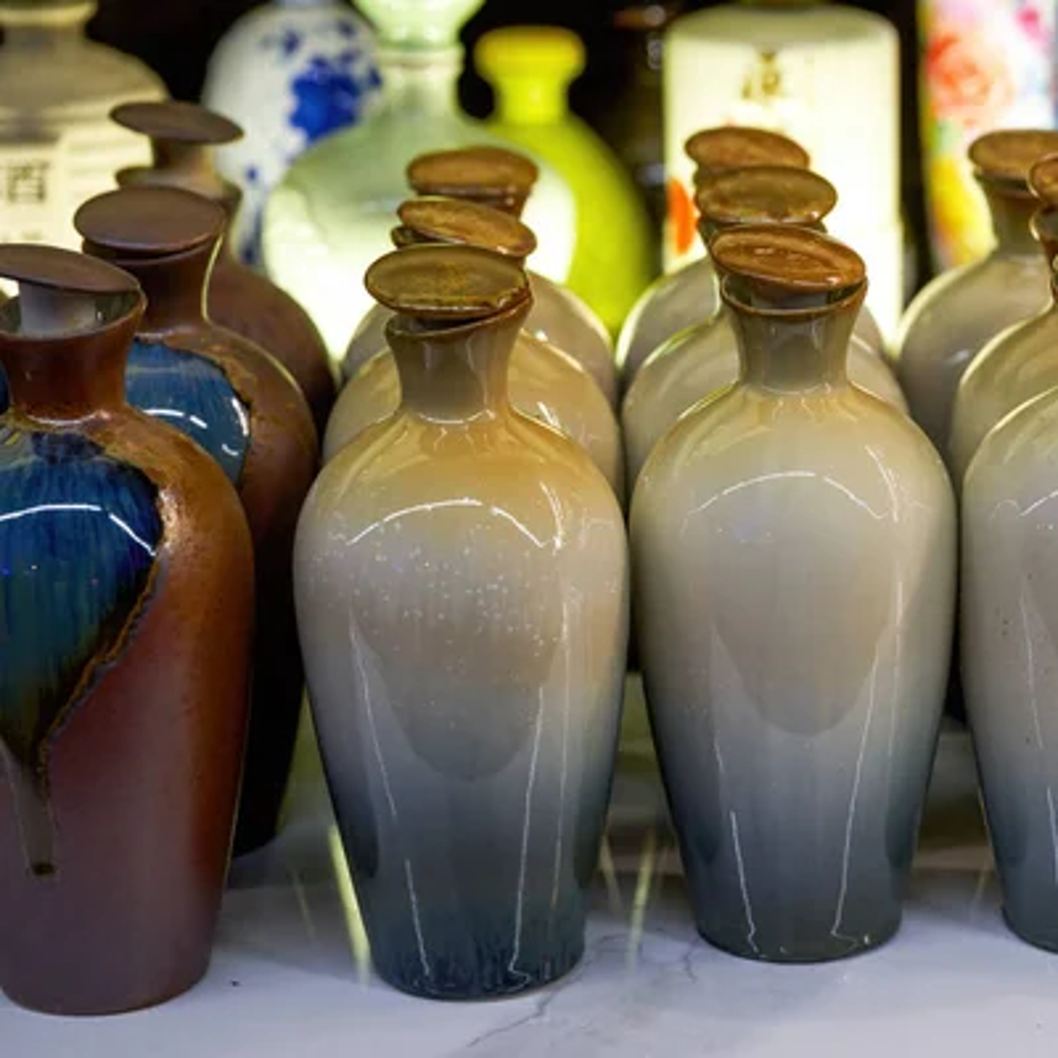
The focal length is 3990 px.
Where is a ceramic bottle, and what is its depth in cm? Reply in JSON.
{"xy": [466, 649], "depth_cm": 125.5}
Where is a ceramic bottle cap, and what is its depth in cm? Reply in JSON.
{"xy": [448, 284], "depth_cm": 126.6}
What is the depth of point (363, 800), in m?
1.282
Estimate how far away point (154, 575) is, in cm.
125.1
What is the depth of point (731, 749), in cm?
130.1
